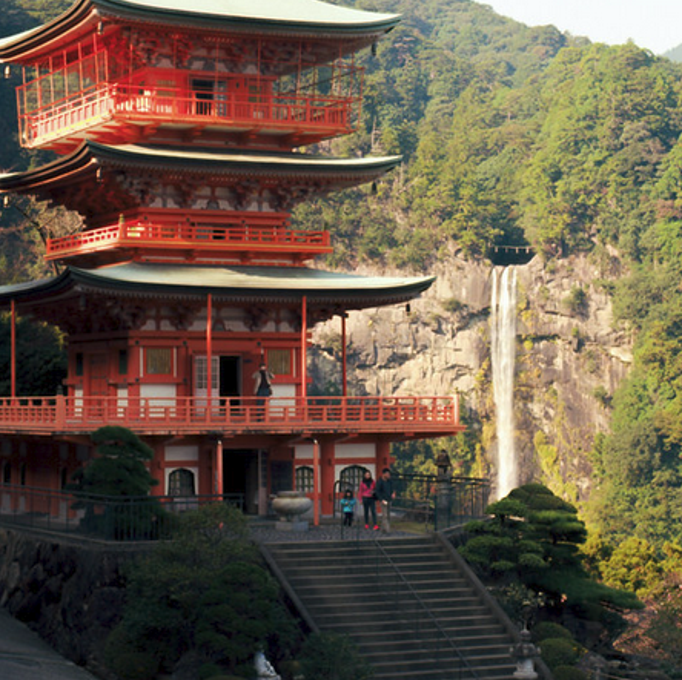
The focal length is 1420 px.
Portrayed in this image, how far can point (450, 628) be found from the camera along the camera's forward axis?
83.7ft

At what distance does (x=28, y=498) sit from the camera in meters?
33.3

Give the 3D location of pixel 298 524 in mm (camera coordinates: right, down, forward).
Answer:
(-898, 3894, 30370)

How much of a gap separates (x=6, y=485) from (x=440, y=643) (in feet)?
43.3

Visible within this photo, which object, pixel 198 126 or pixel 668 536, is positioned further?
pixel 668 536

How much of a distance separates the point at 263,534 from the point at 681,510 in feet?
179

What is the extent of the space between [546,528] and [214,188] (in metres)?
11.2

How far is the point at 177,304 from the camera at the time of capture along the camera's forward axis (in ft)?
105

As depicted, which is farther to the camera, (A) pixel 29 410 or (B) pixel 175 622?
(A) pixel 29 410

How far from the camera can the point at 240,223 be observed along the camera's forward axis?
3334 centimetres

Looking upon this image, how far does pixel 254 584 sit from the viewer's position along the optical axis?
23930 mm

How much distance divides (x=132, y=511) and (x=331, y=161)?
32.9 feet

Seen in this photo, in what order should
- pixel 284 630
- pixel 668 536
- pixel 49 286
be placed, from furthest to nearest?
pixel 668 536, pixel 49 286, pixel 284 630

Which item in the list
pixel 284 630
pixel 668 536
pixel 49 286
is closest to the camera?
pixel 284 630

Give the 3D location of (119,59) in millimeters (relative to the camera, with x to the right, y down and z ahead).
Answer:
(-5240, -6633, 33333)

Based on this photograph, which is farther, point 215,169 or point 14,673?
point 215,169

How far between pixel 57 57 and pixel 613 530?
52.8 meters

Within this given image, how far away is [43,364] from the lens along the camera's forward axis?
1555 inches

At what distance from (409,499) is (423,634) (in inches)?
323

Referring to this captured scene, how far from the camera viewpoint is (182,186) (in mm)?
32573

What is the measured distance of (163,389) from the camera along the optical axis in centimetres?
3196

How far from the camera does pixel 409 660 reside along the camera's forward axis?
24.3 meters

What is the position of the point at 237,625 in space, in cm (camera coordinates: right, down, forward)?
(-170, 466, 2350)
